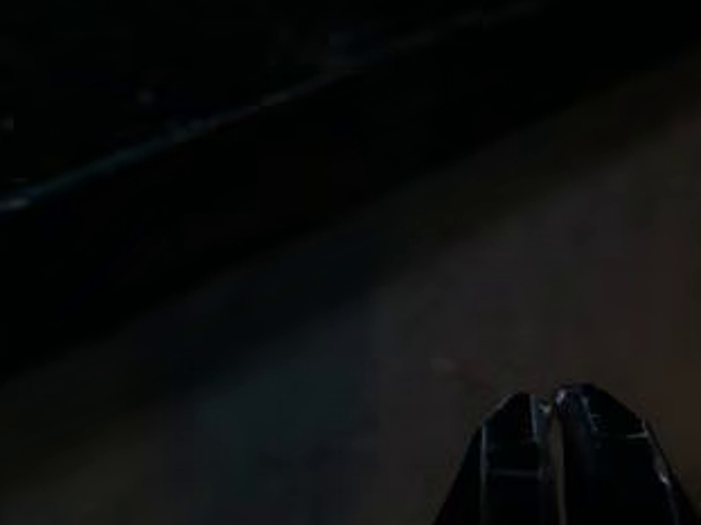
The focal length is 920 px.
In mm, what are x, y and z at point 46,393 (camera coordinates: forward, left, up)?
(245, 77, -33)

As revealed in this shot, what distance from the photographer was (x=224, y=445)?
0.308 m

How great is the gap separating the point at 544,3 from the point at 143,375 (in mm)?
156

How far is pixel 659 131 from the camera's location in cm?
40.2

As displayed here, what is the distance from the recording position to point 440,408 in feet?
1.294

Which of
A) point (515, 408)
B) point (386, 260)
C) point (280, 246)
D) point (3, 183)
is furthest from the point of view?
point (386, 260)

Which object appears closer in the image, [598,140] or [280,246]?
[280,246]

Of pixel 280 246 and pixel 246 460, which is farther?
pixel 246 460

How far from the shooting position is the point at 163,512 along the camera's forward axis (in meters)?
0.305

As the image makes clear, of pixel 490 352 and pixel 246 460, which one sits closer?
pixel 246 460

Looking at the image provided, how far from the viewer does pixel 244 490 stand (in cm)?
32.9

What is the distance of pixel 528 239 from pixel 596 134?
0.051m

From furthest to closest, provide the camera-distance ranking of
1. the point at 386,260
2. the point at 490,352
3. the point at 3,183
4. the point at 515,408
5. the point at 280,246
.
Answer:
the point at 490,352
the point at 386,260
the point at 280,246
the point at 3,183
the point at 515,408

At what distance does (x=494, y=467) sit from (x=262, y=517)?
0.888ft

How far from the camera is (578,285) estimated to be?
1.401ft

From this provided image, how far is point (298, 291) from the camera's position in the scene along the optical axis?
11.48 inches

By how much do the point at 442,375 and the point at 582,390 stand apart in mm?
286

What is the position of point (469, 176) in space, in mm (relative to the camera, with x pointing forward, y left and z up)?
(321, -42, 31)

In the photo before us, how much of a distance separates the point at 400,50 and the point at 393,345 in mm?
137

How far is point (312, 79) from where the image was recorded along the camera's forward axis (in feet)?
0.731

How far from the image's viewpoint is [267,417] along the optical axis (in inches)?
12.38

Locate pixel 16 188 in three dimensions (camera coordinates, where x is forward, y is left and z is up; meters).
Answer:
(0.191, 0.064, 0.014)

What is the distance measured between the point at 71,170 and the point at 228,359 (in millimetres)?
105
